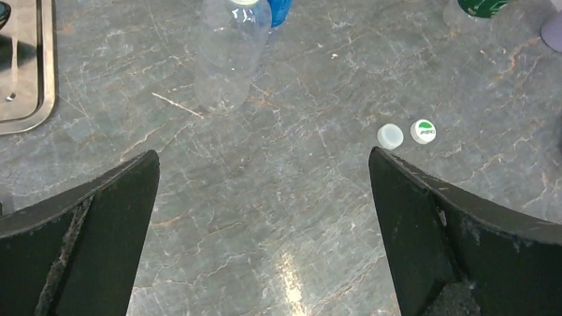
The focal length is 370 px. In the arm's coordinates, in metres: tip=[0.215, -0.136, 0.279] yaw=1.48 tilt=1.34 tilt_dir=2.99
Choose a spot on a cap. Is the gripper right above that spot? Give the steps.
Cap: at (390, 136)
Where the gripper would land: (208, 239)
Gap right in the picture ≈ 0.227 m
Gap up in the picture ≈ 0.132 m
Picture right, in the arm's axes = (cos(yaw), sin(yaw)) = (cos(1.48), sin(1.48)) = (0.091, 0.996)
Picture up, in the arm's axes = (-sin(yaw), cos(yaw)) = (-0.996, 0.091)
Move = gap right × picture right + gap up × picture up = 0.227 × (0.091, 0.996) + 0.132 × (-0.996, 0.091) = (-0.111, 0.238) m
New position = tip + move = (0.215, -0.136) + (-0.111, 0.238) = (0.104, 0.102) m
Distance to move = √((-0.111)² + 0.238²) = 0.263 m
Lined up (within 0.02 m)? 0.263 ≥ 0.02, so no
